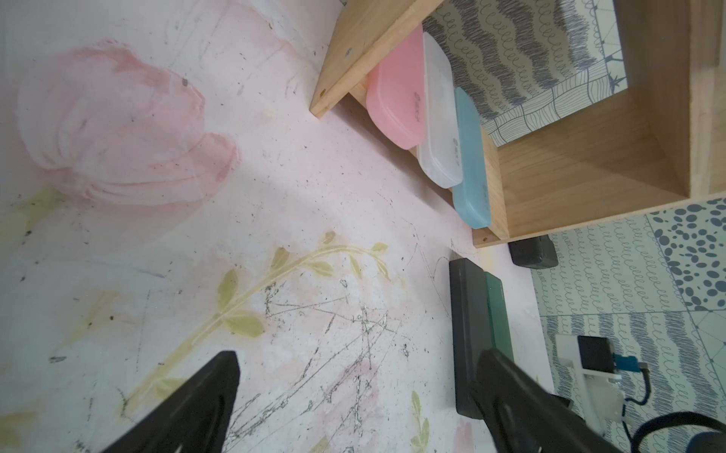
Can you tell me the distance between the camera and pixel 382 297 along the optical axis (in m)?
0.285

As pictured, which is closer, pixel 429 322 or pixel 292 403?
pixel 292 403

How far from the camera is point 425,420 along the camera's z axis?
0.281 m

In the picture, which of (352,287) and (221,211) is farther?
(352,287)

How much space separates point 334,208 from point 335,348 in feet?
0.416

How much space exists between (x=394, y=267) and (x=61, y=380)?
267mm

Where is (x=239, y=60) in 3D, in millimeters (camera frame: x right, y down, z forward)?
(-110, -139, 236)

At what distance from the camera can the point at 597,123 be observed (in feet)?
1.370

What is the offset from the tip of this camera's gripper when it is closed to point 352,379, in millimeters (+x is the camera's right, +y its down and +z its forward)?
(-5, 86, 137)

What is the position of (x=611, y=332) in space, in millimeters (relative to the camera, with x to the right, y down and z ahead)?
(620, 257, 623)

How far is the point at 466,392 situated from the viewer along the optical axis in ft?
1.050

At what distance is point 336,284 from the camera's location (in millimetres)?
247

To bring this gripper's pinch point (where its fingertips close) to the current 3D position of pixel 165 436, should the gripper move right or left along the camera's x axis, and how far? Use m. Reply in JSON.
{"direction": "left", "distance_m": 0.047}

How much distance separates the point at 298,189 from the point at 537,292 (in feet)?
2.711

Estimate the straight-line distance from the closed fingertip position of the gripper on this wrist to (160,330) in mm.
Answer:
130

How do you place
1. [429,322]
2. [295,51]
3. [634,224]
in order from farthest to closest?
[634,224]
[429,322]
[295,51]

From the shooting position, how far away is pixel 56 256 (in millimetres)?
130

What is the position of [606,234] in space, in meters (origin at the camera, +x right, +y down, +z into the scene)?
(0.678, 0.036, 0.693)

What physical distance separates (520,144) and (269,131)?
49.0cm

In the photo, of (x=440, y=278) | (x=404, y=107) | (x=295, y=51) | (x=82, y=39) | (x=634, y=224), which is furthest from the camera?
(x=634, y=224)

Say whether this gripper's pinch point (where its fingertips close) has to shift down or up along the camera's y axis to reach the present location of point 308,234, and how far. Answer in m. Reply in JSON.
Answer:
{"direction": "up", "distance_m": 0.038}

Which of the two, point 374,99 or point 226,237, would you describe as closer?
point 226,237

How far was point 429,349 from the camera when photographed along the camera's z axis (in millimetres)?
317

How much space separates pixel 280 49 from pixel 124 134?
6.96 inches

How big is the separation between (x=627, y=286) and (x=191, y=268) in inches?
35.88

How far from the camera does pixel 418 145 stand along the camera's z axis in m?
0.281

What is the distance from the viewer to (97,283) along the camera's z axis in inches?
5.43
